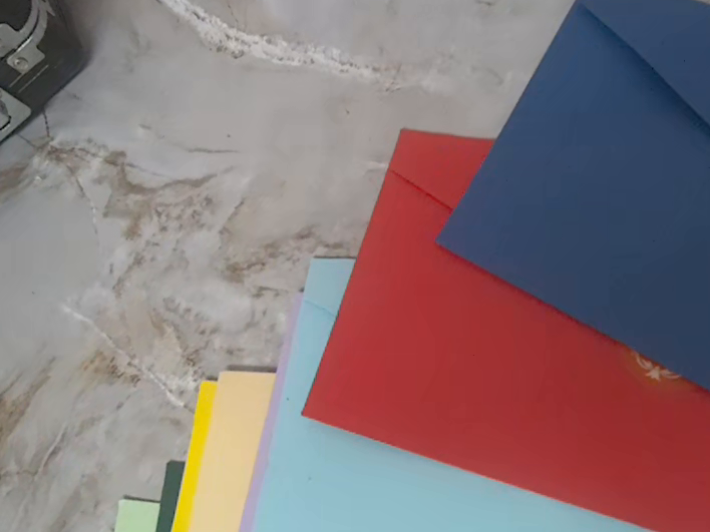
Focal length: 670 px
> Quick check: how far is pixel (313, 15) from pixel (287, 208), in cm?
around 8.2 cm
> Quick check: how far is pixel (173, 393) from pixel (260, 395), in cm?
around 4.3 cm
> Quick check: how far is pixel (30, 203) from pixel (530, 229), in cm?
around 25.2 cm
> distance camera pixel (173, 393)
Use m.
around 0.282 m
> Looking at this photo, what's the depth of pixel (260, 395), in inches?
around 10.3 in
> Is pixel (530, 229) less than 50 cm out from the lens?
yes
